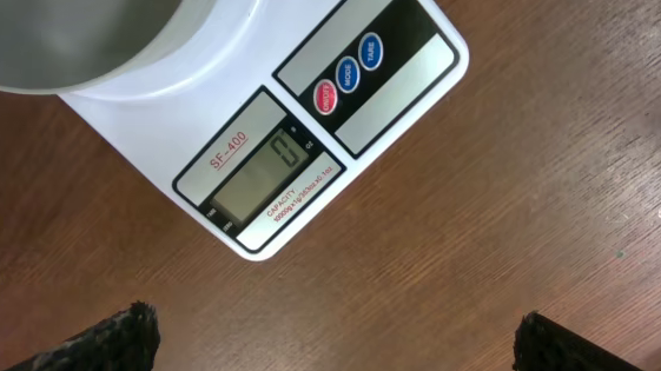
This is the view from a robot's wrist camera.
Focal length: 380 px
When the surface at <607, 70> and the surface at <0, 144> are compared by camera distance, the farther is the surface at <0, 144>.
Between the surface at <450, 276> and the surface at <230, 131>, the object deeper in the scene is the surface at <450, 276>.
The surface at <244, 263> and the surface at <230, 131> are 8.0 cm apart.
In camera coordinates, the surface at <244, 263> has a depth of 22.0 cm.
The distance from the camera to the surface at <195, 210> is 19.4 cm.
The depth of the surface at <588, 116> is 19.1 cm.
